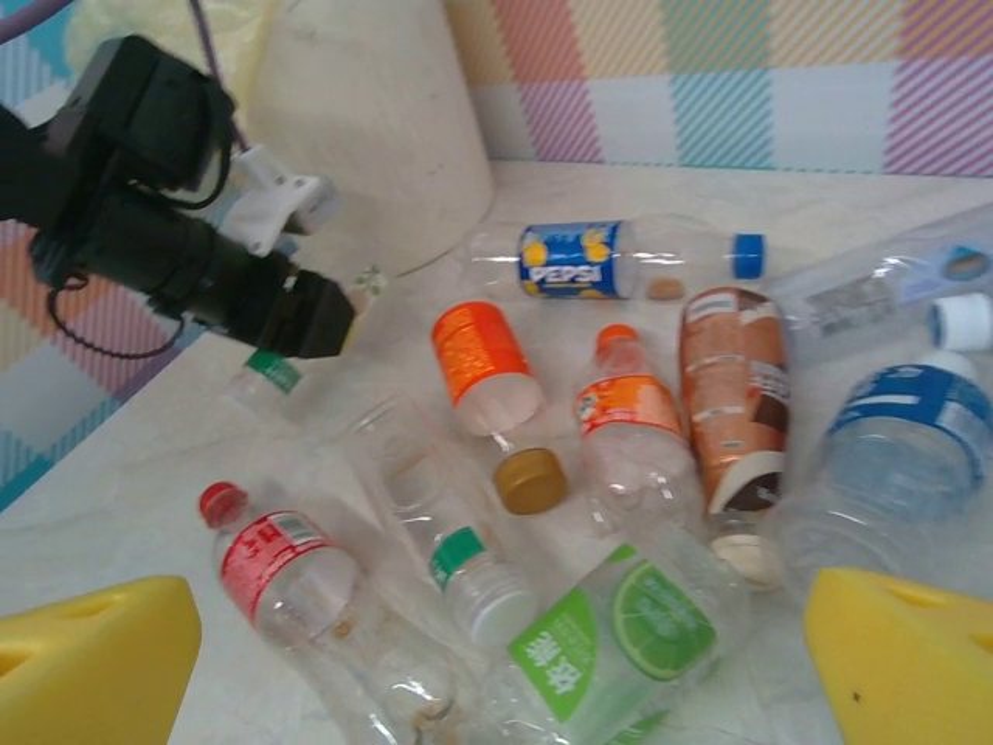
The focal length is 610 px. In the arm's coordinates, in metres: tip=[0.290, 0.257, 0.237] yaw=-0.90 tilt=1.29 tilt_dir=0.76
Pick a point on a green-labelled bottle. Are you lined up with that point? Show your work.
Green-labelled bottle: pixel (635, 629)
Going straight down, the gripper lands: below the image
Offset right in the image ≈ 0.006 m
Offset up in the image ≈ 0.067 m
Image right, in the arm's axes = (cos(yaw), sin(yaw)) = (cos(-0.90), sin(-0.90)) = (0.622, -0.783)
Image up, in the arm's axes = (-sin(yaw), cos(yaw)) = (0.783, 0.622)
Move = offset right × image right + offset up × image up = 0.006 × (0.622, -0.783) + 0.067 × (0.783, 0.622) = (0.056, 0.037) m
New position = tip + move = (0.290, 0.257) + (0.056, 0.037) = (0.346, 0.294) m
Length of the move = √(0.056² + 0.037²) = 0.067 m
Lined up (within 0.02 m)? 0.067 ≥ 0.02, so no
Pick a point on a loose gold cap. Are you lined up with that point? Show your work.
Loose gold cap: pixel (531, 480)
Going straight down, the gripper lands: below the image
Offset right in the image ≈ -0.038 m
Offset up in the image ≈ 0.165 m
Image right, in the arm's axes = (cos(yaw), sin(yaw)) = (cos(-0.90), sin(-0.90)) = (0.622, -0.783)
Image up, in the arm's axes = (-sin(yaw), cos(yaw)) = (0.783, 0.622)
Move = offset right × image right + offset up × image up = -0.038 × (0.622, -0.783) + 0.165 × (0.783, 0.622) = (0.106, 0.132) m
New position = tip + move = (0.290, 0.257) + (0.106, 0.132) = (0.396, 0.389) m
Length of the move = √(0.106² + 0.132²) = 0.169 m
Lined up (within 0.02 m)? 0.169 ≥ 0.02, so no
